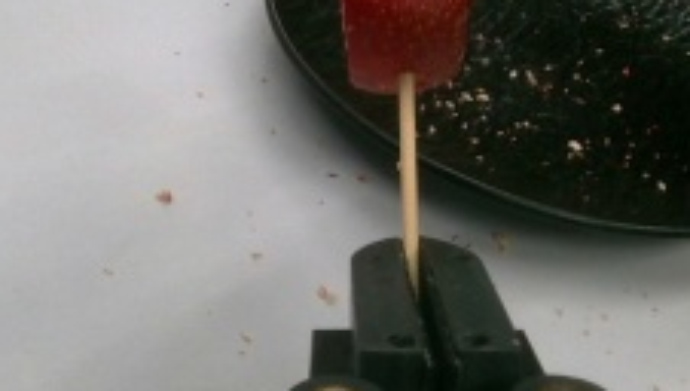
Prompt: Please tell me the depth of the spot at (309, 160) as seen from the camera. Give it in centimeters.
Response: roughly 20.7 cm

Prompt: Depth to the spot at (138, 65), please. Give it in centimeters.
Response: roughly 22.7 cm

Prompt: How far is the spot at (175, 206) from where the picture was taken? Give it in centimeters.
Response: roughly 18.6 cm

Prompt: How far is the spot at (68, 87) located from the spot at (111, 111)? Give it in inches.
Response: roughly 0.7 in

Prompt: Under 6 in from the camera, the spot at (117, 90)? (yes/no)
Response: no

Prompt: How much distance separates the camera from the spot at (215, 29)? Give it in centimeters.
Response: roughly 24.9 cm

